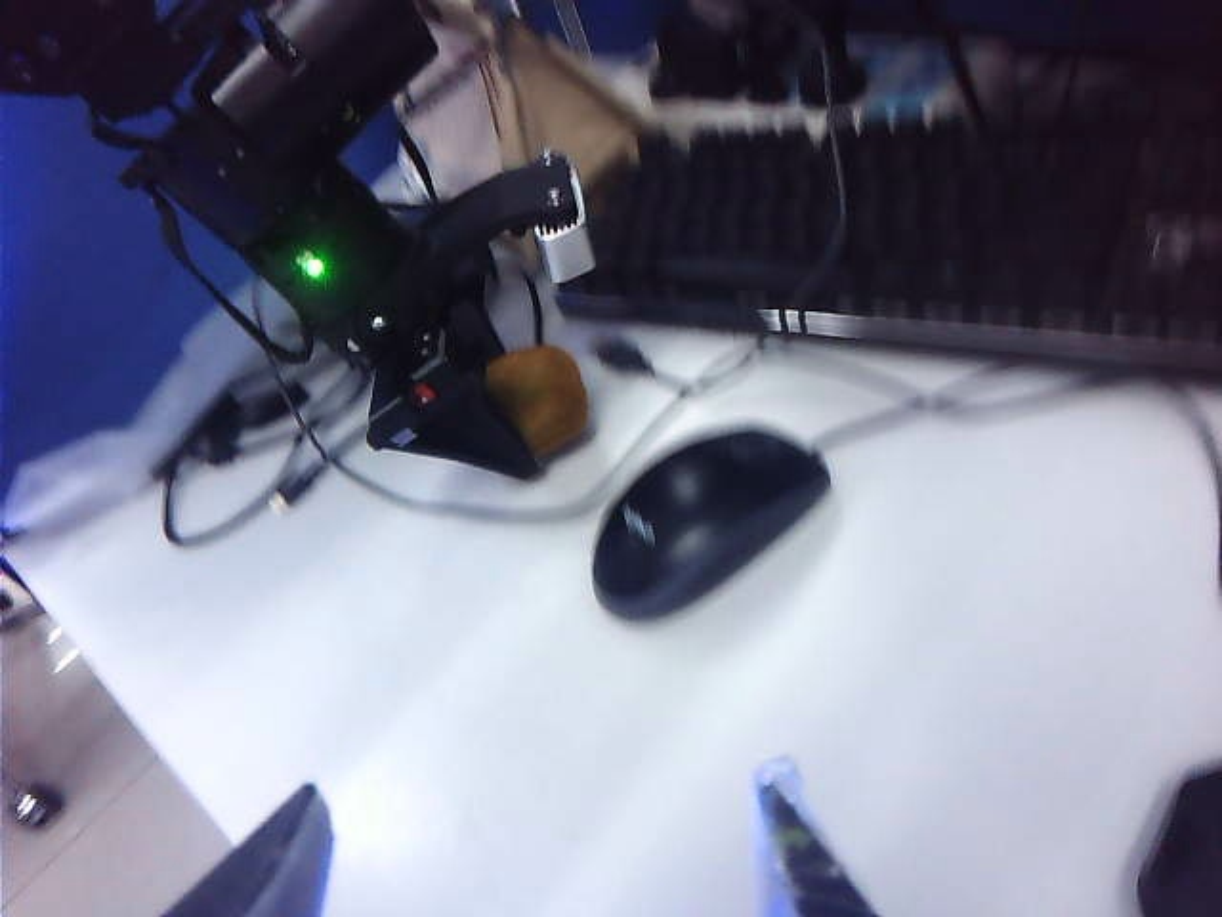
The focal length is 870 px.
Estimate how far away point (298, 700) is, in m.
0.391
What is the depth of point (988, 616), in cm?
31.1
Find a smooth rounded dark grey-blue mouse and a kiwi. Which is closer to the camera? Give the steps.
Smooth rounded dark grey-blue mouse: pixel (713, 522), depth ≈ 33.9 cm
Kiwi: pixel (537, 394), depth ≈ 41.1 cm
Comparison: 33.9 < 41.1
Closer: smooth rounded dark grey-blue mouse
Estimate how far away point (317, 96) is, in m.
0.308
